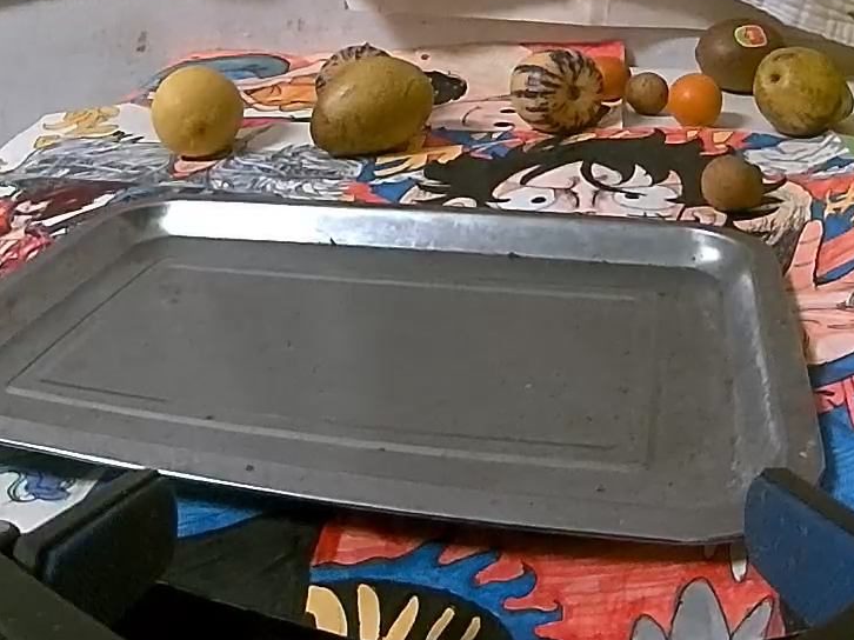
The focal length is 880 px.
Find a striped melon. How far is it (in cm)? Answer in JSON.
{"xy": [558, 91], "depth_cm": 49.8}
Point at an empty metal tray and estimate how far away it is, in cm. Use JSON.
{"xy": [358, 350], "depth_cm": 31.4}
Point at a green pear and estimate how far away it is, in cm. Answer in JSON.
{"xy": [801, 91], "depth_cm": 47.3}
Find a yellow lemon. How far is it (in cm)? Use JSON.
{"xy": [195, 111], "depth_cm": 49.7}
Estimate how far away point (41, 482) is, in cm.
24.4
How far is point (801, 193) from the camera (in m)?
0.410
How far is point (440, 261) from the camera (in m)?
0.376
